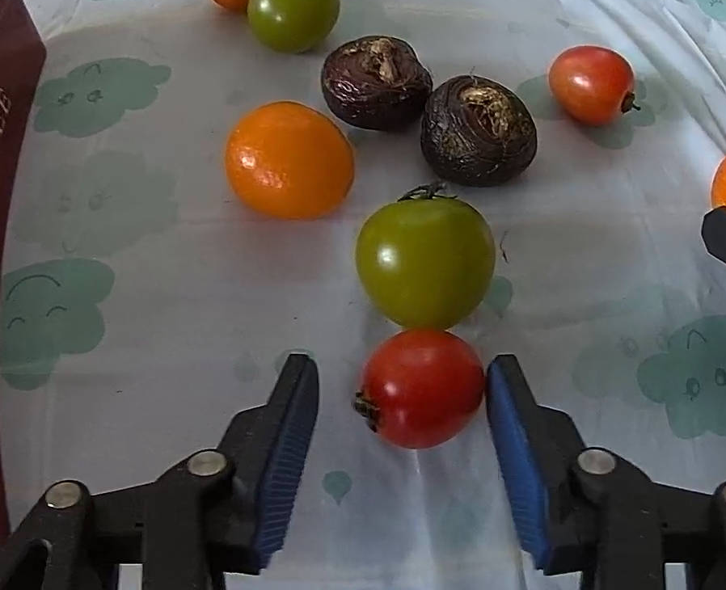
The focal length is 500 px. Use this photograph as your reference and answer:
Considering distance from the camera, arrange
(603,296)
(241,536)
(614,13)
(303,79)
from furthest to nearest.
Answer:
(614,13)
(303,79)
(603,296)
(241,536)

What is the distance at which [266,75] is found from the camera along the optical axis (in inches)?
7.09

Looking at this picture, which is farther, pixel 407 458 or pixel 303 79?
pixel 303 79

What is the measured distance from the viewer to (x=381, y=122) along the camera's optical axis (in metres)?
0.16

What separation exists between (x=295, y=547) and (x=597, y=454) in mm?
84

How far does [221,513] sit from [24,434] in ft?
0.33

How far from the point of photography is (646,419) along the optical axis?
0.14 metres

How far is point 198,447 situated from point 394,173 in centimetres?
10.8

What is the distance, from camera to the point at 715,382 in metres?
0.14

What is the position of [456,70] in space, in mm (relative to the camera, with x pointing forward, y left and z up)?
(184, -37, 90)

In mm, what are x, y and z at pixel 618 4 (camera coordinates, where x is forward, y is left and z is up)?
(210, -138, 156)

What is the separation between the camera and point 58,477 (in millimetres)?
125

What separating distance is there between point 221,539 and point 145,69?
0.610 ft

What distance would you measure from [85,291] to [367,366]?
0.320 ft

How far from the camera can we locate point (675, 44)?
20.1 cm

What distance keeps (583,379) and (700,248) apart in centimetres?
7.7

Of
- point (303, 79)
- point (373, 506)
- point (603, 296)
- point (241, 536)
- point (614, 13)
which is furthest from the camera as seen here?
point (614, 13)

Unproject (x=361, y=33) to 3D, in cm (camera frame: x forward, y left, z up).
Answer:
(19.1, 0.2, 11.1)

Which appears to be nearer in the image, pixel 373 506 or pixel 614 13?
pixel 373 506

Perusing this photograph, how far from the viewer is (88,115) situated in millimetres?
172

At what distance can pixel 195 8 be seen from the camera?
196 millimetres

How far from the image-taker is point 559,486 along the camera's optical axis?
0.242 ft
